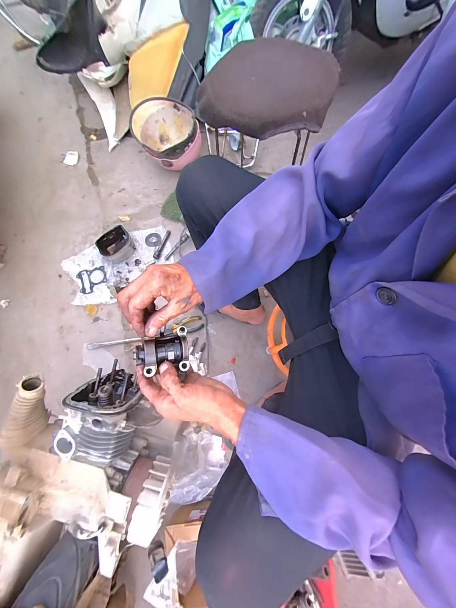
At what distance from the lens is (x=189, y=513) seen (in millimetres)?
601

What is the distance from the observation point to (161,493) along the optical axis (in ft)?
1.31

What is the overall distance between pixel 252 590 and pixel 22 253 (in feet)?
3.53

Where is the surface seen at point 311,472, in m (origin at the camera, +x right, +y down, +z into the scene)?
(0.100, 0.201, 0.276)

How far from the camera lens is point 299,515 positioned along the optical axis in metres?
0.27

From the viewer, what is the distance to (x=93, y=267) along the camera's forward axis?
2.682ft

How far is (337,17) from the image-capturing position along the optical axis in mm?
856

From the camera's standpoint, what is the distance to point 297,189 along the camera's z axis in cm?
35.7

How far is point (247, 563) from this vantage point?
261 mm

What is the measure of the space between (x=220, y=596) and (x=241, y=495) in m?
0.09

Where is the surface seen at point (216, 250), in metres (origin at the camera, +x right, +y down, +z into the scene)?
(-0.017, -0.081, 0.347)

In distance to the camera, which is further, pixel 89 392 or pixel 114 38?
pixel 114 38

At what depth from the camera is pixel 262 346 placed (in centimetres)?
78.6

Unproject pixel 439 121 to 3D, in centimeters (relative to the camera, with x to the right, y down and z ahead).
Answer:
(17.5, -15.1, 19.1)

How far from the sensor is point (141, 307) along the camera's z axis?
11.69 inches

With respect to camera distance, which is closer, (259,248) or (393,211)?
(393,211)

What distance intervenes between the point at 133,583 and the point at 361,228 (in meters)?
0.91

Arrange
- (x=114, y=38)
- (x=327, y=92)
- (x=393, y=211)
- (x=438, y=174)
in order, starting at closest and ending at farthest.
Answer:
(x=438, y=174)
(x=393, y=211)
(x=327, y=92)
(x=114, y=38)

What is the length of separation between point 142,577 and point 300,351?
705 millimetres

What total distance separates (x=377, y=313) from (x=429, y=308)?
3.54 inches

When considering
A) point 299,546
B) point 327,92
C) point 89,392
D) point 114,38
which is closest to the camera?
point 299,546

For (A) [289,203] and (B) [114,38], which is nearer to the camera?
(A) [289,203]

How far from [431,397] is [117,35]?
4.268ft
